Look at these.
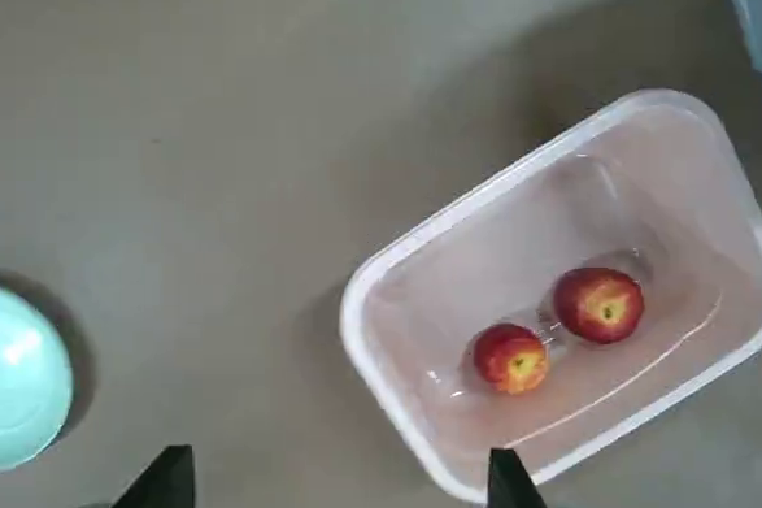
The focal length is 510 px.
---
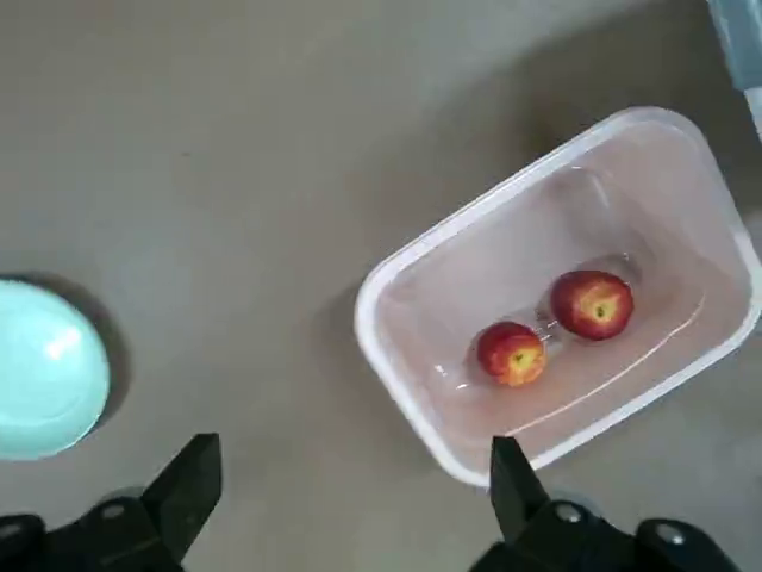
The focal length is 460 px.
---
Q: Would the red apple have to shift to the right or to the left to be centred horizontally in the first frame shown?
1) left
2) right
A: 1
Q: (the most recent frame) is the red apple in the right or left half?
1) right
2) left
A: 1
